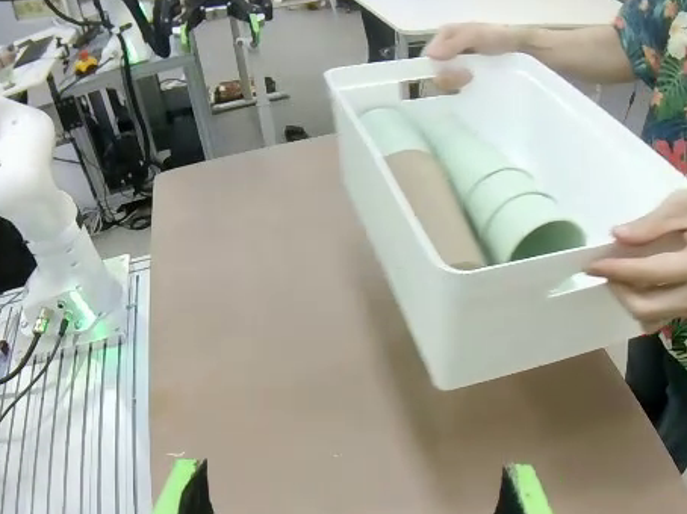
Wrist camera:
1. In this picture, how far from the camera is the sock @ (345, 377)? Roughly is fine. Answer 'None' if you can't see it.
None
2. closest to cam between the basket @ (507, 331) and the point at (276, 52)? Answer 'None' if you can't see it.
the basket @ (507, 331)
